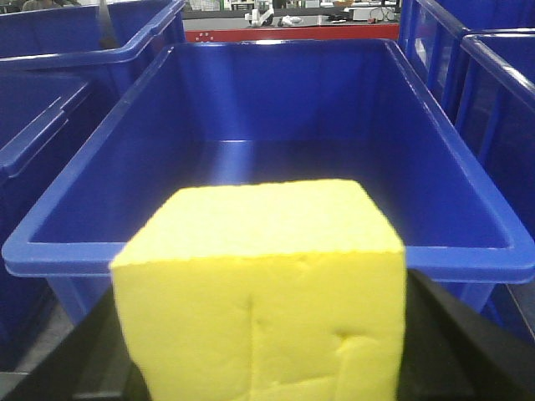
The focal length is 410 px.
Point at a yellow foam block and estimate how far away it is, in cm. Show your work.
Position in the image: (260, 285)
Opposite edges: (114, 290), (405, 290)
Size in pixels = 405 − 114 = 291 px
True size ≈ 5.3 cm
Depth = focal length × true size ÷ size in pixels = 410 × 5.3 ÷ 291 = 7.5 cm
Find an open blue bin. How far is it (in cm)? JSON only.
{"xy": [468, 261], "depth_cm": 26.6}
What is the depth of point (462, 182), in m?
0.35
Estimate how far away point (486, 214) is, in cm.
31.2
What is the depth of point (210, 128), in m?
0.73
